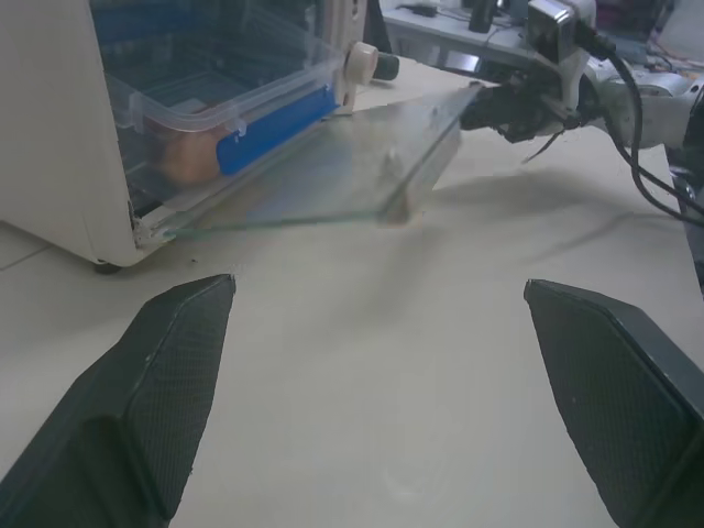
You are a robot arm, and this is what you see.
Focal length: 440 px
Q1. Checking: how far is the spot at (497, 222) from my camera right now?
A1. Looks like 34.7 centimetres.

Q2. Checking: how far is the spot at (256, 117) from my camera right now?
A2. Looks like 27.3 centimetres.

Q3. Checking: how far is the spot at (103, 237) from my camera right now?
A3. Looks like 22.8 centimetres.

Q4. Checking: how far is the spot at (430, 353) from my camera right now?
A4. Looks like 23.4 centimetres.

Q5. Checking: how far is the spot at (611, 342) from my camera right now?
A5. Looks like 7.1 centimetres.

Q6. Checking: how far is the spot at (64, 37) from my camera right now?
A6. Looks like 16.5 centimetres.

